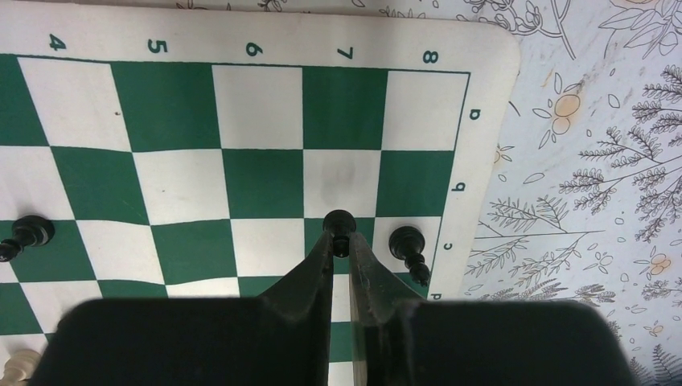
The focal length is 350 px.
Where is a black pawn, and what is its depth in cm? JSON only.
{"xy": [405, 240], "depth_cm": 18.3}
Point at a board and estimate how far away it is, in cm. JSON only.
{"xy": [202, 126], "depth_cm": 15.2}
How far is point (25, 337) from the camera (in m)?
0.195
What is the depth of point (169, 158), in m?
0.156
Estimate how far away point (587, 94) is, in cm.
16.6
